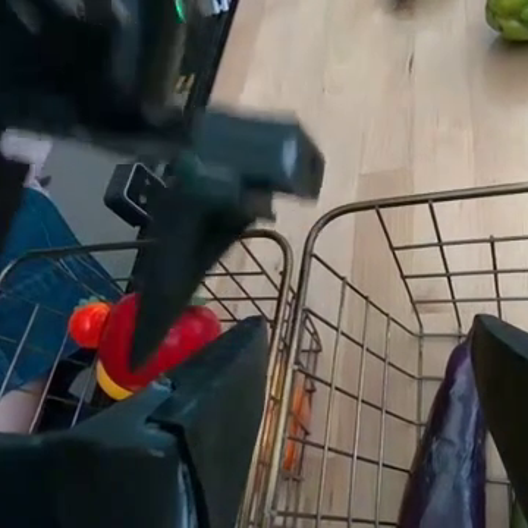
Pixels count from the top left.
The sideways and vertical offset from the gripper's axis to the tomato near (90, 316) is 177 millimetres left and 97 millimetres down.
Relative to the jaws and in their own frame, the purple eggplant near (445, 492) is 51 millimetres right, 134 millimetres down and 85 millimetres forward.
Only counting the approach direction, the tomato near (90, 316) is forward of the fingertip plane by 206 millimetres.
